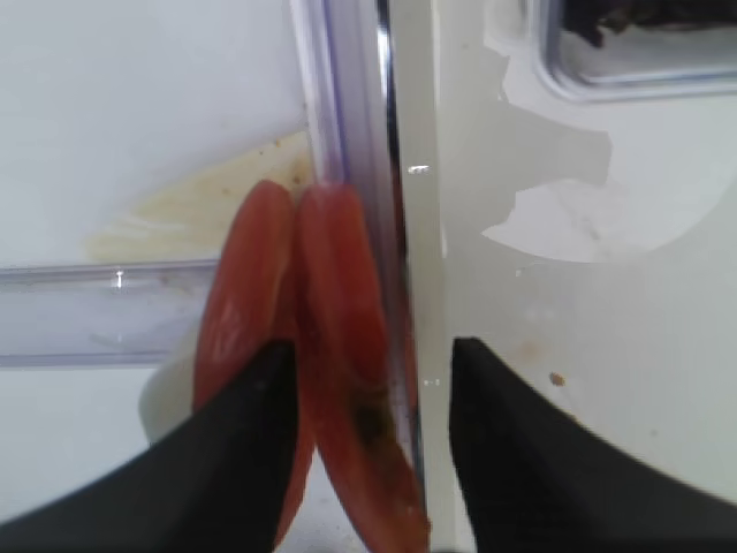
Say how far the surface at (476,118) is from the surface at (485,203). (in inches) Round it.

1

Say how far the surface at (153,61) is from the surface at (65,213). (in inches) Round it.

2

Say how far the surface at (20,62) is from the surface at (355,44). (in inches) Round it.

3

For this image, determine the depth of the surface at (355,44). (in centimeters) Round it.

13

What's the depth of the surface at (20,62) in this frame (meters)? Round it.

0.14

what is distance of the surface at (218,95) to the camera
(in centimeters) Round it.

14

